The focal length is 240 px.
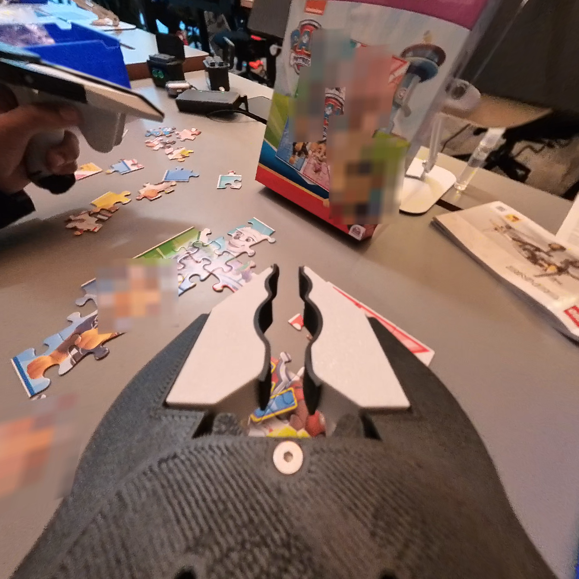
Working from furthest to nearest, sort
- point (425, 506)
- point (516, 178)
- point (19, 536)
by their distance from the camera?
point (516, 178) → point (19, 536) → point (425, 506)

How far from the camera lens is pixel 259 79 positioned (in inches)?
100.12

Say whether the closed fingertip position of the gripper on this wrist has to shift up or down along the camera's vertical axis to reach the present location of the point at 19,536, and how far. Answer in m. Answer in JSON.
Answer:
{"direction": "down", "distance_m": 0.153}

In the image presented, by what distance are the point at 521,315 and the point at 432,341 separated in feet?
0.358

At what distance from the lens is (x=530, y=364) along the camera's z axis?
214mm

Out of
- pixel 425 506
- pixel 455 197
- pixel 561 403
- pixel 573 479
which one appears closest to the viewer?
pixel 425 506

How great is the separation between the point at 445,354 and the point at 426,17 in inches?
10.79

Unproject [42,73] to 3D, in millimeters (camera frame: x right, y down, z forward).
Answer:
(-204, -178, 200)

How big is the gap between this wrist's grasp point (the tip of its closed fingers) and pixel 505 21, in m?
0.282

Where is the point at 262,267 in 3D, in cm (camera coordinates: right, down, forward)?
(-2.9, -2.4, 26.8)

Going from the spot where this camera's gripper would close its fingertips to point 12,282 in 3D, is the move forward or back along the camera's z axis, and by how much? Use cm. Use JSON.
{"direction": "forward", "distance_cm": 8.5}

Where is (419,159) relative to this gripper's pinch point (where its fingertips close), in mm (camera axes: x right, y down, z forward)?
(235, -219, 285)

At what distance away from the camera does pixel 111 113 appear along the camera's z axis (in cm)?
24.2

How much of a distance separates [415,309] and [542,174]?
107.14 inches

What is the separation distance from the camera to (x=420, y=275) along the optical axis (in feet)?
0.895

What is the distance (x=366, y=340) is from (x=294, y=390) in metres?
0.127

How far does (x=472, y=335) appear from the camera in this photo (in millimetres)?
229

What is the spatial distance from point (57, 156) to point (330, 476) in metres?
0.363

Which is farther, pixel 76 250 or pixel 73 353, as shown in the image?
pixel 76 250

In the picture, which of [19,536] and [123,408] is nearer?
[123,408]

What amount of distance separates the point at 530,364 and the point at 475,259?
5.05 inches

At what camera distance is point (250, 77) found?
2.527m

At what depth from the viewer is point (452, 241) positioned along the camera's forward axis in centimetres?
31.2

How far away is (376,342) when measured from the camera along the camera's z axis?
3.24 inches

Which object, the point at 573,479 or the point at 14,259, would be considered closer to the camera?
the point at 573,479

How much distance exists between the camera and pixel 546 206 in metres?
0.372

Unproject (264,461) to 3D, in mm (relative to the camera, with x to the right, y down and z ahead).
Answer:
(-5, 35, 49)
